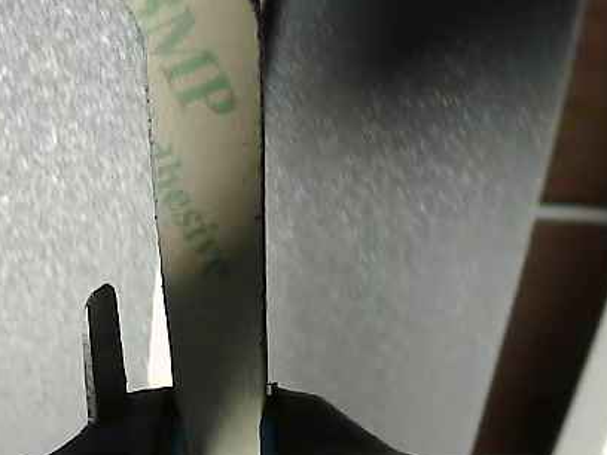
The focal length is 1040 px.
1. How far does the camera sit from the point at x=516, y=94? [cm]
roughly 15.8 cm
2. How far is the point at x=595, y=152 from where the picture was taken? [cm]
roughly 16.6 cm
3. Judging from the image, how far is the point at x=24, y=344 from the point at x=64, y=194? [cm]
roughly 3.5 cm
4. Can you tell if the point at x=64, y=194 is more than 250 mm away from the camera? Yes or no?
no
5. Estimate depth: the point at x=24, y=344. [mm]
roughly 183 mm
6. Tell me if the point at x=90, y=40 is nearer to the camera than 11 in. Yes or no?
yes
